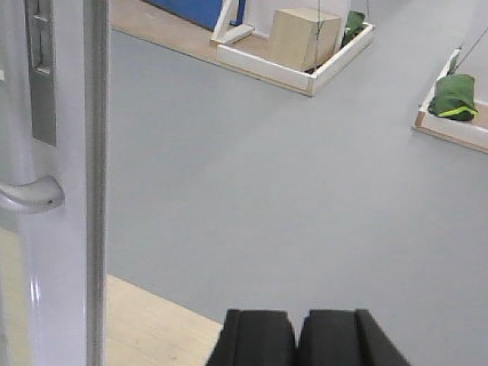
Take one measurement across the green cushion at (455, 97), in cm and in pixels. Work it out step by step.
Physical span ≈ 19.8 cm
Edges: (433, 97), (473, 97)
Span in the image = 473 - 433 = 40 px
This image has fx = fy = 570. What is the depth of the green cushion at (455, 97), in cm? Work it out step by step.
Distance = focal length * physical span / span in the image = 570 * 19.8 / 40 = 282.1 cm
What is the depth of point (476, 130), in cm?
260.3
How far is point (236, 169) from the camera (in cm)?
207.5
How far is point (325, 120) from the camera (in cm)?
254.8
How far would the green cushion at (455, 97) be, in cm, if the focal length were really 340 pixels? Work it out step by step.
Distance = focal length * physical span / span in the image = 340 * 19.8 / 40 = 168.3 cm
